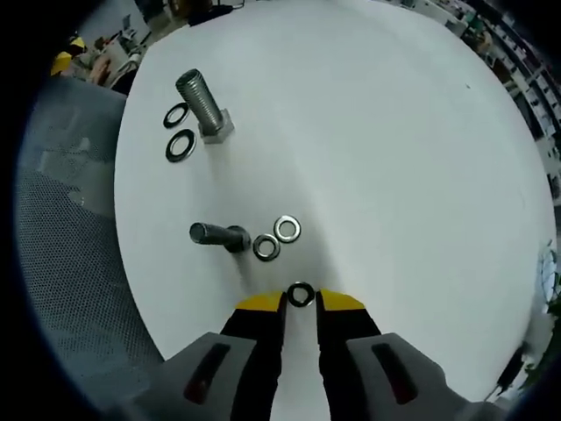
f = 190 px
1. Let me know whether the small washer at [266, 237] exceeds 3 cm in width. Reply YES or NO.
NO
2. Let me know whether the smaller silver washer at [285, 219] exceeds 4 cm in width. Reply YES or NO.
NO
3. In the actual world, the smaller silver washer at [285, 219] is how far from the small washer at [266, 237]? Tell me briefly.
Around 1.8 cm, point to point.
